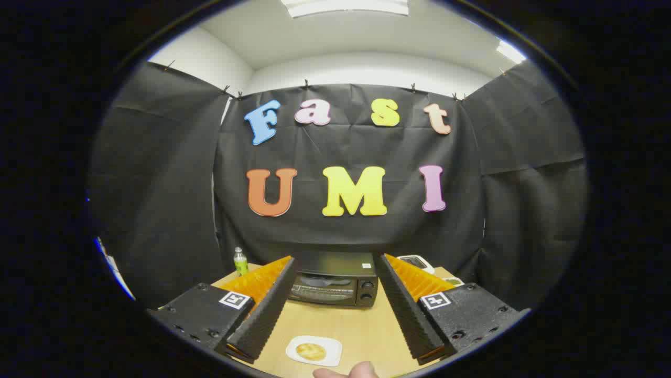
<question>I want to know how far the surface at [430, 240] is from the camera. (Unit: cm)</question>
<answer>Approximately 86.3 centimeters.</answer>
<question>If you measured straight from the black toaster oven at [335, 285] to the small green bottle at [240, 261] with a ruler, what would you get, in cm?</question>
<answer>42.9 centimeters or so.</answer>
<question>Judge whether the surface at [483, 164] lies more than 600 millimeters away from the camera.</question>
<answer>Yes.</answer>
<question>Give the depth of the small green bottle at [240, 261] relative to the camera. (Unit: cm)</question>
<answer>Around 59.8 centimeters.</answer>
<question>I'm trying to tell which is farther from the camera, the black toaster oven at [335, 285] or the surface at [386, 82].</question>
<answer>The surface at [386, 82] lies farther out.</answer>
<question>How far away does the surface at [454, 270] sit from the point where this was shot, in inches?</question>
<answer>The depth is 32.8 inches.</answer>
